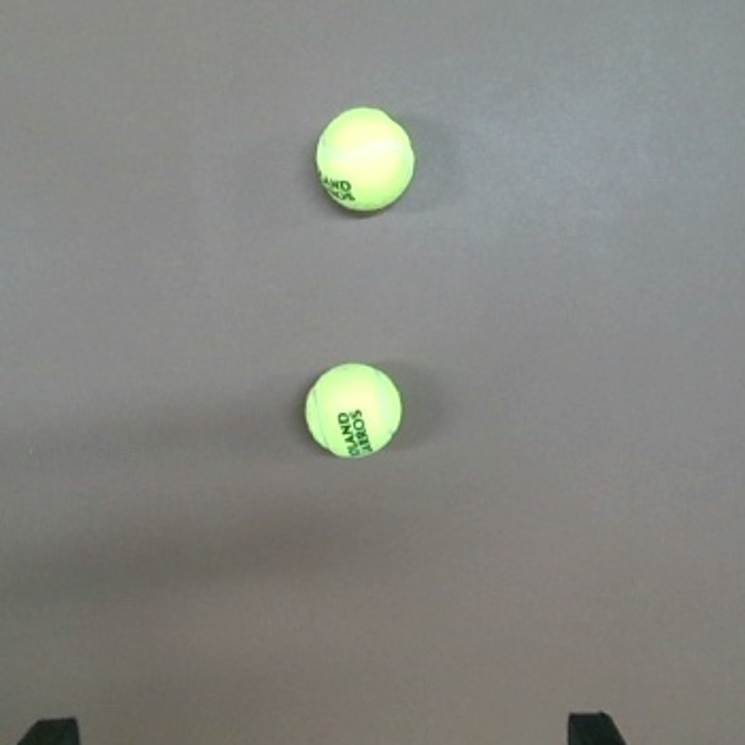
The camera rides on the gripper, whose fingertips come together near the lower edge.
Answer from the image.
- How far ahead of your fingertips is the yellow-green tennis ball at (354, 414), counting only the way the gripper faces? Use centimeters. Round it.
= 42
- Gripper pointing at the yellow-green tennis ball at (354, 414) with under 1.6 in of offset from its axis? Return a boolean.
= true
